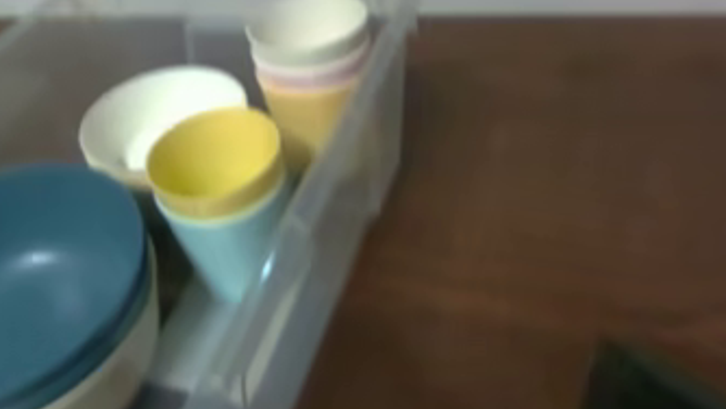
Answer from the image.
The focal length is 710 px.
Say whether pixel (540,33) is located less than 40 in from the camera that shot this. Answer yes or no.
Yes.

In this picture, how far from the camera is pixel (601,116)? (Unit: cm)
55.0 cm.

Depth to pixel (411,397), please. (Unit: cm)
39.0 cm.

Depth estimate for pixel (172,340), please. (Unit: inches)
16.4 in.

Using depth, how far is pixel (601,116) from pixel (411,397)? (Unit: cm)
27.3 cm.

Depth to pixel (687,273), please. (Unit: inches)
17.3 in.

